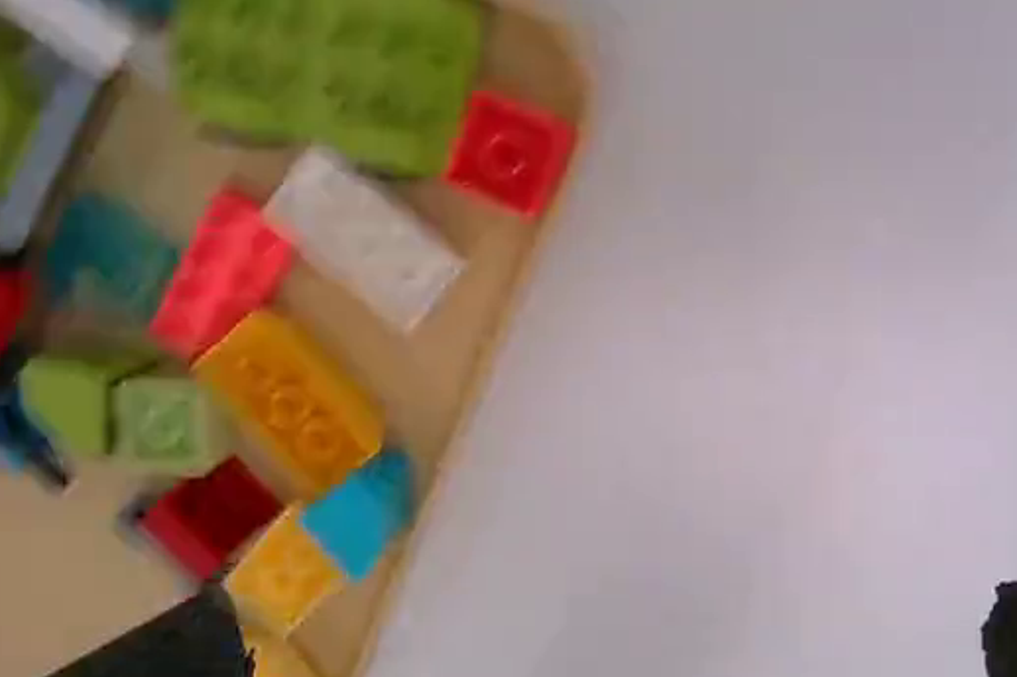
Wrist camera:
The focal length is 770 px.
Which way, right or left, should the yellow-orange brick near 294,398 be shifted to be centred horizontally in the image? right
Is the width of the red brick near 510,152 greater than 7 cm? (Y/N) N
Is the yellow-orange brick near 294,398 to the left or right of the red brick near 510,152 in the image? left
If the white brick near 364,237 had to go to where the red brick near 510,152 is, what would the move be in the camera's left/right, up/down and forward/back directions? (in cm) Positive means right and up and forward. +5.2, +2.4, -1.9
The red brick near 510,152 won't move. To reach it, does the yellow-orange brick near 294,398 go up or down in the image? up
